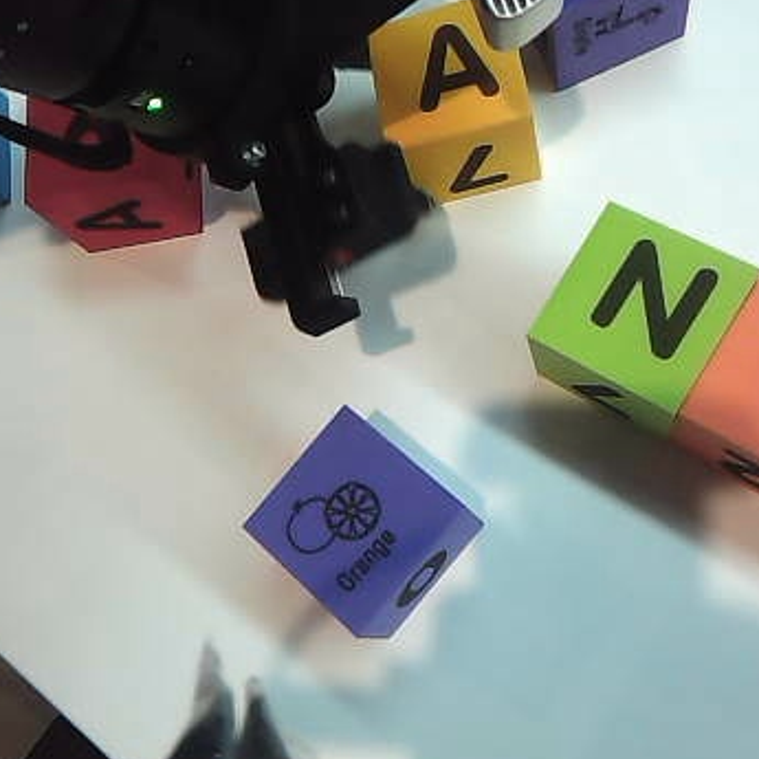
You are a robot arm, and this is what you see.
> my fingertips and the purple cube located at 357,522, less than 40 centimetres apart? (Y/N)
Y
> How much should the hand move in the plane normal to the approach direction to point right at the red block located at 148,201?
left by 6.7 centimetres, then down by 7.7 centimetres
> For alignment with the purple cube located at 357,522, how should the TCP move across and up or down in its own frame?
right by 1.4 centimetres, then down by 13.6 centimetres
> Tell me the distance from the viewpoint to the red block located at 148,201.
38.7 centimetres
